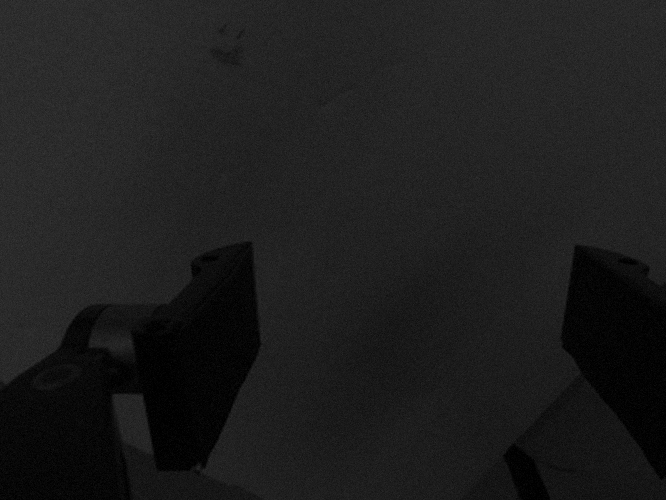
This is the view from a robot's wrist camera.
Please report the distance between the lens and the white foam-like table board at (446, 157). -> approximately 12.7 cm
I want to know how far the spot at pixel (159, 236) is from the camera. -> approximately 13.9 cm
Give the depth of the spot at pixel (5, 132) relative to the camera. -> approximately 14.2 cm
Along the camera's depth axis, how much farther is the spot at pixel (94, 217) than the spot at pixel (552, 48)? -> approximately 2.3 cm
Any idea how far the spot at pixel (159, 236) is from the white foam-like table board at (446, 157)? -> approximately 8.8 cm
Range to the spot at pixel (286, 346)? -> approximately 14.5 cm
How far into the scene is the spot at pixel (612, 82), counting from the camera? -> approximately 11.9 cm
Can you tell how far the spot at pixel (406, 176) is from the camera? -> approximately 12.9 cm
